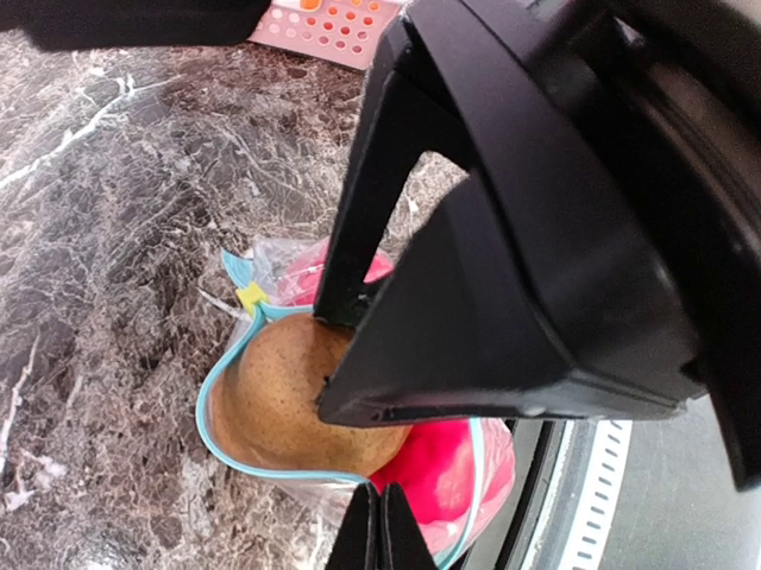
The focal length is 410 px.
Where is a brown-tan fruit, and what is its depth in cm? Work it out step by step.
Position in the image: (268, 426)
Opposite edges: (254, 339), (334, 469)
Size in the image = √((334 − 254)² + (469 − 339)²) = 153 px
Actual size ≈ 4.3 cm
Depth = focal length × actual size ÷ size in the image = 410 × 4.3 ÷ 153 = 11.5 cm
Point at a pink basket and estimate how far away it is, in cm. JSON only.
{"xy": [341, 32], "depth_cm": 29.0}
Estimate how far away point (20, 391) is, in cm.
15.1
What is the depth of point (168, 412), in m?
0.176
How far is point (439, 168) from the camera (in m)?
0.302
